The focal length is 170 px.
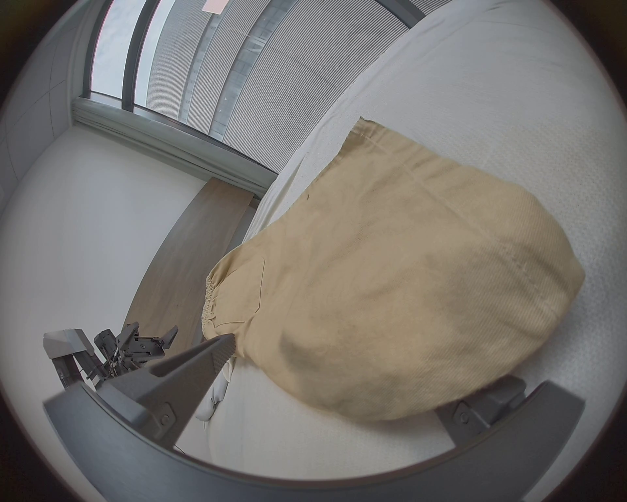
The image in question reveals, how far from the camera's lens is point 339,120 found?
1.202ft

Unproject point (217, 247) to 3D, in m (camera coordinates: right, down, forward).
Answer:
(-0.616, -0.030, 1.003)

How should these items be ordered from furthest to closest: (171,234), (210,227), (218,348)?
(210,227)
(171,234)
(218,348)

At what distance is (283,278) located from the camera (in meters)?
0.20

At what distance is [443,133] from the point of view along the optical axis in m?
0.09

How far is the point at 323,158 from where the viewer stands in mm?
323

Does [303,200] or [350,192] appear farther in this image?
[303,200]

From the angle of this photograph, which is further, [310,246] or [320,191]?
[320,191]

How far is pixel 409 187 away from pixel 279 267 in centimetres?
16.8

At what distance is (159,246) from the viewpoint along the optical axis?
2.782 feet

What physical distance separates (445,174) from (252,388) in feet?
1.00

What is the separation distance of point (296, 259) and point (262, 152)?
4.115 feet

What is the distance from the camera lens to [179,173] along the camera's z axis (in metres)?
1.11

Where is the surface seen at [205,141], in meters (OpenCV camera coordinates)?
(-0.781, -0.807, 0.966)

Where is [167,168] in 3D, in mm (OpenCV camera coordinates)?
(-1220, -701, 1052)

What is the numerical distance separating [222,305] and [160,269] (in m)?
0.84

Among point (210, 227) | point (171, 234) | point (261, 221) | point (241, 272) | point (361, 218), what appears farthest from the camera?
point (210, 227)

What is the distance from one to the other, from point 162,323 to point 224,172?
3.580 ft

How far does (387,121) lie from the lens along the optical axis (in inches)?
6.52

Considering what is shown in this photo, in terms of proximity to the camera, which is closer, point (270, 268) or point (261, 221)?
point (270, 268)

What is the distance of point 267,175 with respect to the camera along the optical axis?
119.1cm

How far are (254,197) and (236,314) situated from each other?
1.31 metres

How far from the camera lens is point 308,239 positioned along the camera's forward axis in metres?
0.18
